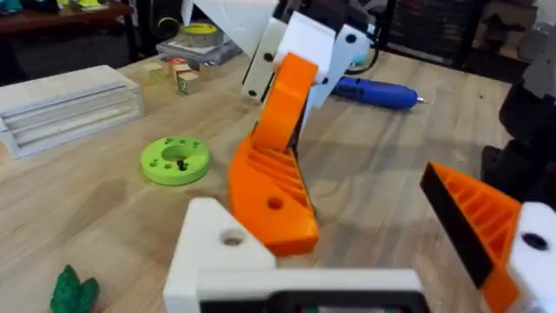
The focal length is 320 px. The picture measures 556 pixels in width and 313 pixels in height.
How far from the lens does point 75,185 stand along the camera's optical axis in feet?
1.263

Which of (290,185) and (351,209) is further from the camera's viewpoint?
(351,209)

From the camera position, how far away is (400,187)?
1.442ft

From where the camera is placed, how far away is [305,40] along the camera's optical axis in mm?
190

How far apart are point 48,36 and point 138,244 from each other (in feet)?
11.786

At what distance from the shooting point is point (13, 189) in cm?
37.1

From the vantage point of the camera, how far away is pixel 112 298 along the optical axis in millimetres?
282

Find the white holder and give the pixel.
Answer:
(217, 248)

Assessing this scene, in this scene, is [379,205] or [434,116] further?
[434,116]

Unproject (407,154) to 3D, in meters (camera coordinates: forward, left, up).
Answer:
(0.506, -0.212, 0.008)

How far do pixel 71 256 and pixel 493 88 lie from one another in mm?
897

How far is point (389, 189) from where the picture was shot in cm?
43.2

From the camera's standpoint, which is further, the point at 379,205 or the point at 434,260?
the point at 379,205

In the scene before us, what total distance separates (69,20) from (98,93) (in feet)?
3.405

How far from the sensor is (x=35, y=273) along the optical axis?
0.293 metres

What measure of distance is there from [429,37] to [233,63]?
1283 millimetres

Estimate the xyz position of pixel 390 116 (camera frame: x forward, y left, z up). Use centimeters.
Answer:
(60.3, -21.9, 8.3)

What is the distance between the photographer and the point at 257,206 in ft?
0.447
